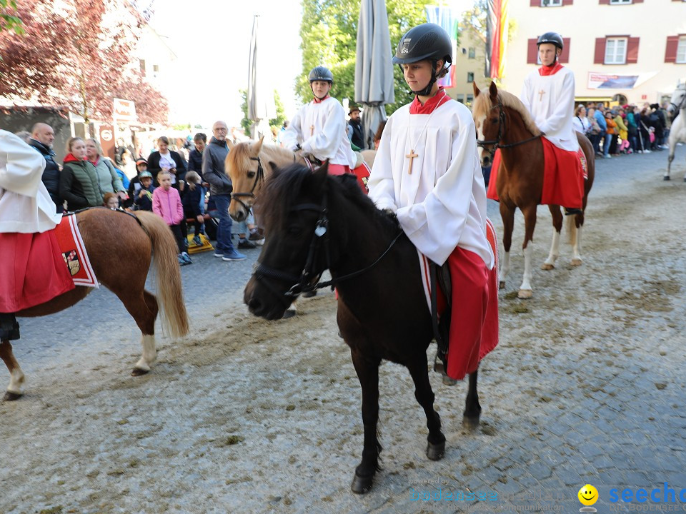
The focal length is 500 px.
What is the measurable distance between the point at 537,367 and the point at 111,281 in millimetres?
3814

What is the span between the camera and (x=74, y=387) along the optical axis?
447 cm

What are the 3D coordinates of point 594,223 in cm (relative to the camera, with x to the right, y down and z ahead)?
(505, -68, 999)

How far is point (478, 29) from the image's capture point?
3982 centimetres

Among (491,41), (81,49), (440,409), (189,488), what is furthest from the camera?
(491,41)

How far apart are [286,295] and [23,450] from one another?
2.63 metres

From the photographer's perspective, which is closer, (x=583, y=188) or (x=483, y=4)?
(x=583, y=188)

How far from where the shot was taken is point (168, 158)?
10038 millimetres

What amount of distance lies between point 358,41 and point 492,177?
5240 millimetres

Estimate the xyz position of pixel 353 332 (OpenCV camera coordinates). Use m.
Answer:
(0.06, 0.41, 2.77)

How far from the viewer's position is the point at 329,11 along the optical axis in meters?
34.1

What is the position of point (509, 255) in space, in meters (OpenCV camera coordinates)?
(2.20, -0.02, 6.61)

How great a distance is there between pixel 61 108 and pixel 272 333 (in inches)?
456

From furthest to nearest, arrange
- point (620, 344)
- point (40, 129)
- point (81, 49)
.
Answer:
point (81, 49) → point (40, 129) → point (620, 344)

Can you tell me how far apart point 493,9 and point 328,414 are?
17.0 m

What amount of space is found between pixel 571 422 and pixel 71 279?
4.09 metres

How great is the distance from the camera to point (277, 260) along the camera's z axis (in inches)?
88.8

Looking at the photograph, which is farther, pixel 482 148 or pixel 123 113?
pixel 123 113

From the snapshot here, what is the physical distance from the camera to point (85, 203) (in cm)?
693

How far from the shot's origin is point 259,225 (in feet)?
8.04

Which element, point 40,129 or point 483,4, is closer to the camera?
point 40,129

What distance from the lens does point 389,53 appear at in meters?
10.2

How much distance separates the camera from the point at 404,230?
2.70m
